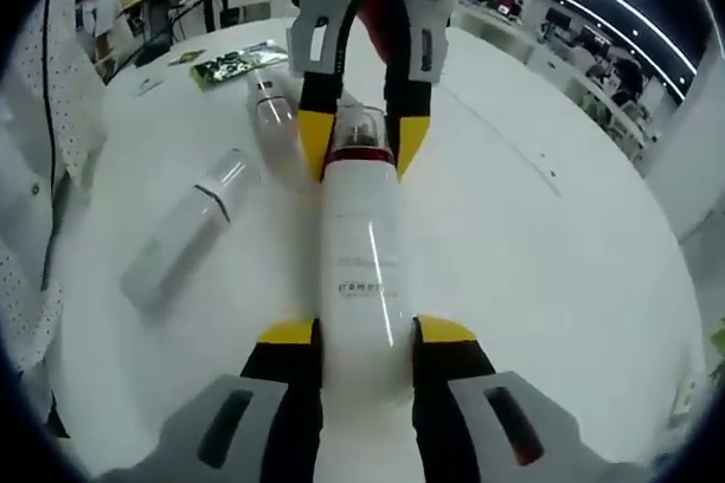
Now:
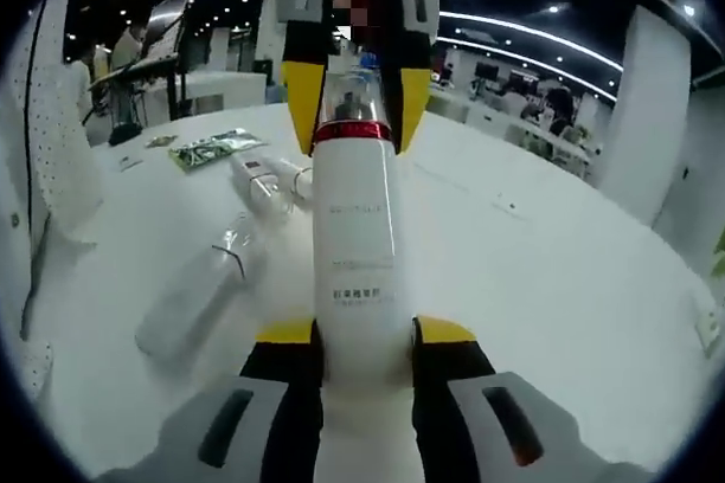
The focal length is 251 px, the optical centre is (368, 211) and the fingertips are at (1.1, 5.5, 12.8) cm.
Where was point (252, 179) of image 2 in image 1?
[262, 102]
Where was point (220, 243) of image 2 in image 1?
[210, 182]
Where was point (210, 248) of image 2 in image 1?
[197, 189]
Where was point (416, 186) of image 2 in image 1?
[451, 124]
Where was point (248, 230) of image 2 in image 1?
[244, 161]
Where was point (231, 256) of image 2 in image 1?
[216, 201]
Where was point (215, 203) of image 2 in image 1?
[224, 123]
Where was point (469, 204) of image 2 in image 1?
[504, 158]
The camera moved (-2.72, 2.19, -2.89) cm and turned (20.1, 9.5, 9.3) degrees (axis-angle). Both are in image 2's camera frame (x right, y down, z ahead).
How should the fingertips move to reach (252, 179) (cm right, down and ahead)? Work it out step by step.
In image 1: (262, 102)
Lens distortion: too large to triangulate
Depth by eye ≈ 22.4 cm
Right of the camera ≈ -11.2 cm
Down from the camera ≈ -3.1 cm
Offset = (right, down, depth) - fingertips = (-11.2, -3.1, 22.4) - (1.1, 5.5, 12.8) = (-12.3, -8.6, 9.6) cm
Is that point where the fingertips would close? no
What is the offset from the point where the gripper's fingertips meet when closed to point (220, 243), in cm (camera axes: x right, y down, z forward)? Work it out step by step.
In image 1: (210, 182)
Lens distortion: too large to triangulate
Depth by eye ≈ 14.4 cm
Right of the camera ≈ -9.7 cm
Down from the camera ≈ 2.1 cm
Offset = (right, down, depth) - fingertips = (-9.7, 2.1, 14.4) - (1.1, 5.5, 12.8) = (-10.8, -3.4, 1.6) cm
Is that point where the fingertips would close? no
